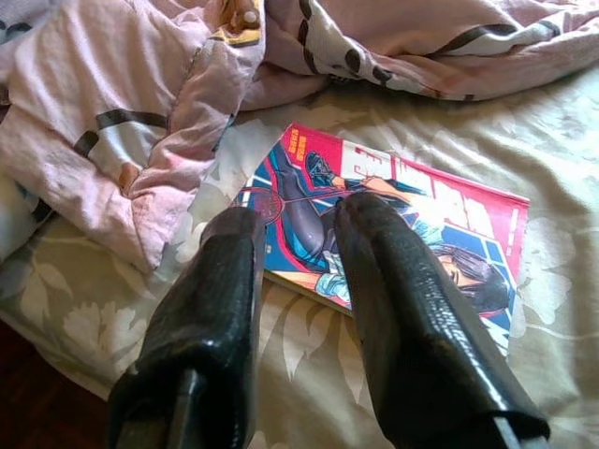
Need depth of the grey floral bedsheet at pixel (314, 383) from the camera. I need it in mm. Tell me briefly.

229 millimetres from the camera.

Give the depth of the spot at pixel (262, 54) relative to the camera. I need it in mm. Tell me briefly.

I'd estimate 321 millimetres.

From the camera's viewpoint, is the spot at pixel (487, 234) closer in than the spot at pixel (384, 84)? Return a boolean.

true

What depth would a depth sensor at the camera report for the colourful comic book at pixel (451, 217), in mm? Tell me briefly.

Close to 295 millimetres.

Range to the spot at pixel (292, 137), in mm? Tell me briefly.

339 millimetres.

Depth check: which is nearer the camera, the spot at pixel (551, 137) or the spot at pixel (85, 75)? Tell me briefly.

The spot at pixel (85, 75) is closest.

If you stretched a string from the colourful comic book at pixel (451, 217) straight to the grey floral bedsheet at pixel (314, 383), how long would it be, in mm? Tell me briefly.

Just about 167 millimetres.

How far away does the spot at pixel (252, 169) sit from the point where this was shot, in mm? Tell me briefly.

336 millimetres or so.

